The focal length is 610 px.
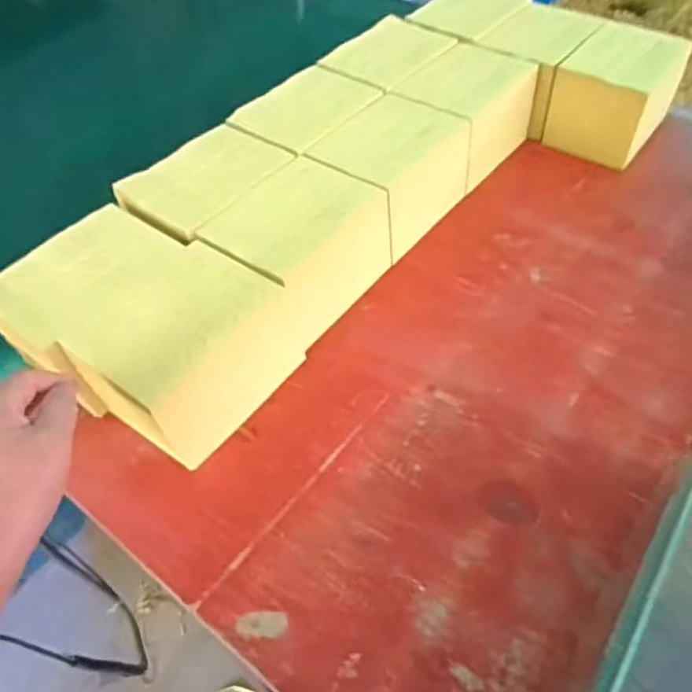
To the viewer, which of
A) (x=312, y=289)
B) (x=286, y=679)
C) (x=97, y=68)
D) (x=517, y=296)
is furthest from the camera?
(x=97, y=68)

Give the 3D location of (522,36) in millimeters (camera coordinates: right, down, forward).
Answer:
(236, -414, 822)

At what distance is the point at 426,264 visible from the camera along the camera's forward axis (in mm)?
704

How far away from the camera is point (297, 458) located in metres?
0.56

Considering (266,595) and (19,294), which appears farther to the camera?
(19,294)

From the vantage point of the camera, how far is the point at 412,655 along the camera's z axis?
448mm

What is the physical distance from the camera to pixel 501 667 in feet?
1.45

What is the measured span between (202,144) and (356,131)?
173mm

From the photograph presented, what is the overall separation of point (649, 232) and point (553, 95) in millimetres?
214

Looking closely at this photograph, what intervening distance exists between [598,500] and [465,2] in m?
0.72

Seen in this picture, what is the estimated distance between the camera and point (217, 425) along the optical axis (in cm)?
55.8

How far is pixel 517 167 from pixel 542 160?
3.6 centimetres

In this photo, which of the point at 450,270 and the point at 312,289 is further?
the point at 450,270

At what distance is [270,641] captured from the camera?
1.508 ft

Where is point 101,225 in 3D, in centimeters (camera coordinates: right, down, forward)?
(-24.0, -11.9, 60.5)

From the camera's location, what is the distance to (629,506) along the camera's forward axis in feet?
1.68

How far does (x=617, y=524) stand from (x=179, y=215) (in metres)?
0.49

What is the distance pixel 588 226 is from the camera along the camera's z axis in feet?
2.39

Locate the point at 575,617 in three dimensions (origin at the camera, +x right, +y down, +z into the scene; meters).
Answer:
(0.172, 0.204, 0.460)

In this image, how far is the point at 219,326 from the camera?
0.52 metres

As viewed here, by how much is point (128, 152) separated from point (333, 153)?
1847mm

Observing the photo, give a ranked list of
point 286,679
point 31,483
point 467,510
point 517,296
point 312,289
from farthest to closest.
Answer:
point 517,296
point 312,289
point 467,510
point 286,679
point 31,483

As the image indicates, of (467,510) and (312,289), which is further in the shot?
(312,289)
